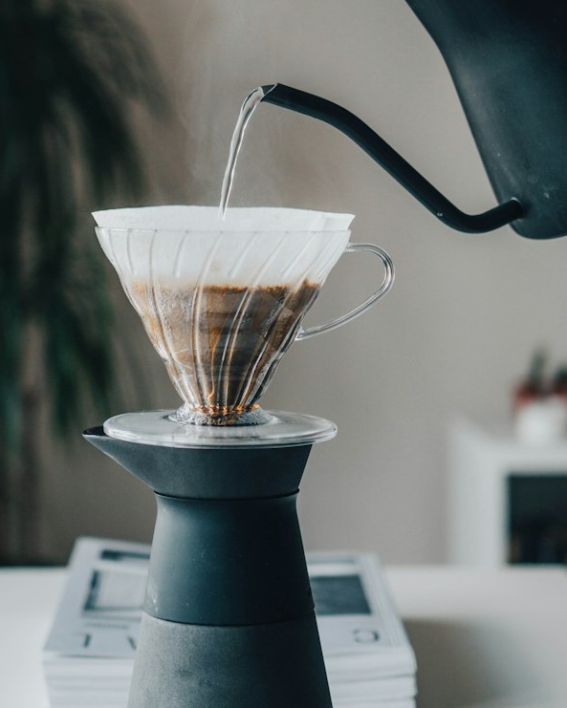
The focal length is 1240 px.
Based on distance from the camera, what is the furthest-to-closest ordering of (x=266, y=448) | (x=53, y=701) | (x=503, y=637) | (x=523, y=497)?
(x=523, y=497), (x=503, y=637), (x=53, y=701), (x=266, y=448)

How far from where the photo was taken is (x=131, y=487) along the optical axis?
3009mm

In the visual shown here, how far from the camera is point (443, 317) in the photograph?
2.99m

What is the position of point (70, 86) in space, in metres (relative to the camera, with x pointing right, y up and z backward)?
(-0.42, 0.53, -2.45)

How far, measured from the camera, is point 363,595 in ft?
3.55

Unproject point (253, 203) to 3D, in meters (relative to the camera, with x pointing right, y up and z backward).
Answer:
(-0.05, 0.27, -2.25)

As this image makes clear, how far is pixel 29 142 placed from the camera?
242 cm

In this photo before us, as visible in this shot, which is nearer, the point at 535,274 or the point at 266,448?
the point at 266,448

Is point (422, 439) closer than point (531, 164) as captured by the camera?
No

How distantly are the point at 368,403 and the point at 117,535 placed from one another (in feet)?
2.27

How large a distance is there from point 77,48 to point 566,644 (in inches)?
71.3

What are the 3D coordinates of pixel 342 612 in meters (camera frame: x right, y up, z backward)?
(0.05, -0.21, -1.03)

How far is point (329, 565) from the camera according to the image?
1177mm

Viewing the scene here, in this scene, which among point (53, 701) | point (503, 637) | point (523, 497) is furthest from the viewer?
point (523, 497)

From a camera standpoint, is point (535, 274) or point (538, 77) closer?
point (538, 77)

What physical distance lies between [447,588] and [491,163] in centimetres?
64

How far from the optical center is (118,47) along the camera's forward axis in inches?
111

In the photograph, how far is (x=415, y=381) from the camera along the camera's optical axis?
3.00 meters

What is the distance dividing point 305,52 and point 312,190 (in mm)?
330

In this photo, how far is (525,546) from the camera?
8.66ft

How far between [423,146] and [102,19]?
830mm

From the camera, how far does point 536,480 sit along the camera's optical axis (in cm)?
285

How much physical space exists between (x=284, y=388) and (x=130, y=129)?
0.71m
